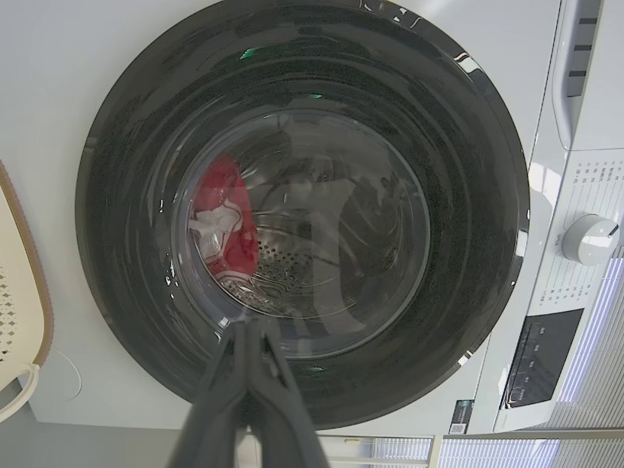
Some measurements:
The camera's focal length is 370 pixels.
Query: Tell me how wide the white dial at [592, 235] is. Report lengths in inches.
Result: 1.9 inches
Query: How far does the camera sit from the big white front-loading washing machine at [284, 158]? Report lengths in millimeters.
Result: 446 millimeters
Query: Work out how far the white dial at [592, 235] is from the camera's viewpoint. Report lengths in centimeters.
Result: 35.5 centimeters
